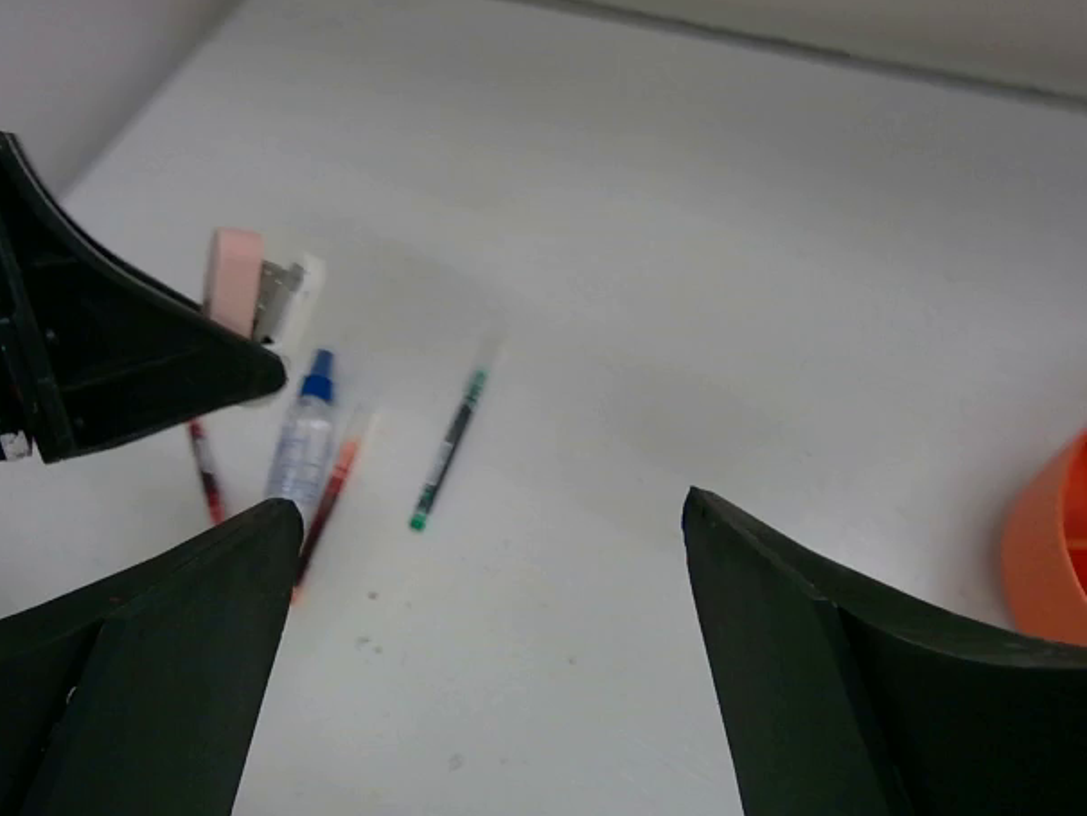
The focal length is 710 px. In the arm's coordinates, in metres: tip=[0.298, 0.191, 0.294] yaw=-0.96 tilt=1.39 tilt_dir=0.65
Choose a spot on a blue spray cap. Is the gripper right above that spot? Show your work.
Blue spray cap: pixel (318, 385)
Where the gripper would land: (636, 694)
Gap right in the picture ≈ -0.193 m
Gap up in the picture ≈ 0.205 m
Picture right, in the arm's axes = (cos(yaw), sin(yaw)) = (cos(-0.96), sin(-0.96)) = (0.574, -0.819)
Picture up, in the arm's axes = (-sin(yaw), cos(yaw)) = (0.819, 0.574)
Move = gap right · picture right + gap up · picture up = -0.193 · (0.574, -0.819) + 0.205 · (0.819, 0.574) = (0.057, 0.276) m
Goal = tip + move = (0.298, 0.191) + (0.057, 0.276) = (0.355, 0.467) m
Length of the move = √(0.057² + 0.276²) = 0.282 m
Lined up (within 0.02 m)? 0.282 ≥ 0.02, so no
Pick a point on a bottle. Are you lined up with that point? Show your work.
Bottle: pixel (302, 457)
Where the gripper would land: (636, 694)
Gap right in the picture ≈ -0.203 m
Gap up in the picture ≈ 0.155 m
Picture right, in the arm's axes = (cos(yaw), sin(yaw)) = (cos(-0.96), sin(-0.96)) = (0.574, -0.819)
Picture up, in the arm's axes = (-sin(yaw), cos(yaw)) = (0.819, 0.574)
Move = gap right · picture right + gap up · picture up = -0.203 · (0.574, -0.819) + 0.155 · (0.819, 0.574) = (0.010, 0.255) m
Goal = tip + move = (0.298, 0.191) + (0.010, 0.255) = (0.308, 0.446) m
Length of the move = √(0.010² + 0.255²) = 0.255 m
Lined up (within 0.02 m)? 0.255 ≥ 0.02, so no
